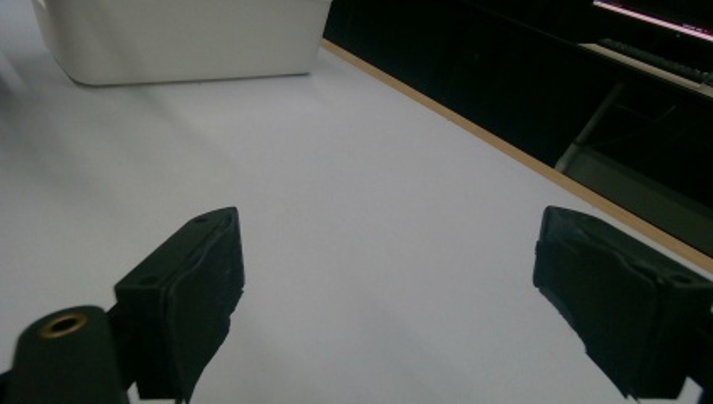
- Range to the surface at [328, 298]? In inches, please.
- About 8.2 in
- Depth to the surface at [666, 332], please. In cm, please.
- About 6.3 cm
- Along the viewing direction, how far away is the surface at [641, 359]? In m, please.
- About 0.066 m
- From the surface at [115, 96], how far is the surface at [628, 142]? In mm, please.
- About 1949 mm
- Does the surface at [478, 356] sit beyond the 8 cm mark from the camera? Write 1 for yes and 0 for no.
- 1
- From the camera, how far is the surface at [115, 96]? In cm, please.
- About 31.2 cm
